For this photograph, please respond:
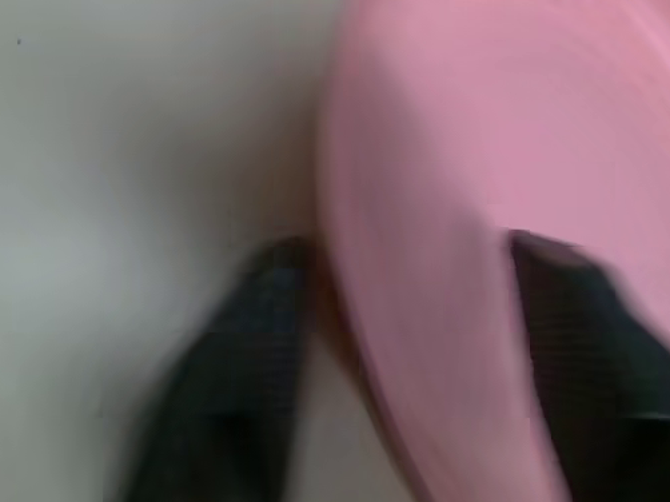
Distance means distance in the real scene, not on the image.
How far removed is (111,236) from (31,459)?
37 mm

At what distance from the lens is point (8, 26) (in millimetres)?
94

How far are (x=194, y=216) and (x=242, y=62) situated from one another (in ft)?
0.12

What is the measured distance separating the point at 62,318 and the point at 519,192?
0.11 m

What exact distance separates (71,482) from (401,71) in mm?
104

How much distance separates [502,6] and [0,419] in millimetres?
152

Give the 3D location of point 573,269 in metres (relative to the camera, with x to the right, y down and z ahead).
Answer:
(0.037, 0.003, 0.081)

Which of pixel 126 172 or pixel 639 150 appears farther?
pixel 639 150

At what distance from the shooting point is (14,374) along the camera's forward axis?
8.4 centimetres

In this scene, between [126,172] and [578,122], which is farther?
[578,122]

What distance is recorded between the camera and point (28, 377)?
8.5 centimetres

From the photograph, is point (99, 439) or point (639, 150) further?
point (639, 150)

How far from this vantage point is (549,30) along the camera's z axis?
0.16 metres

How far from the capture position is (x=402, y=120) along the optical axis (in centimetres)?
11.8

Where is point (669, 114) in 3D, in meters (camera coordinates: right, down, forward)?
(0.124, -0.051, 0.187)

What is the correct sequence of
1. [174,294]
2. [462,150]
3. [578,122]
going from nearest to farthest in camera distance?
[174,294] < [462,150] < [578,122]

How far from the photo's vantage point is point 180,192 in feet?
0.34

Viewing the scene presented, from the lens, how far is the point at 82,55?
0.10 meters

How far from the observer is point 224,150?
108 mm

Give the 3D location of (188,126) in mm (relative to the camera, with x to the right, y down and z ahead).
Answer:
(-29, -25, 106)

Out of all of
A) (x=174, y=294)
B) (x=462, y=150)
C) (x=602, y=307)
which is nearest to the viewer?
(x=602, y=307)

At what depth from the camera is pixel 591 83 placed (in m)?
0.17

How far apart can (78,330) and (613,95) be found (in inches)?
6.95
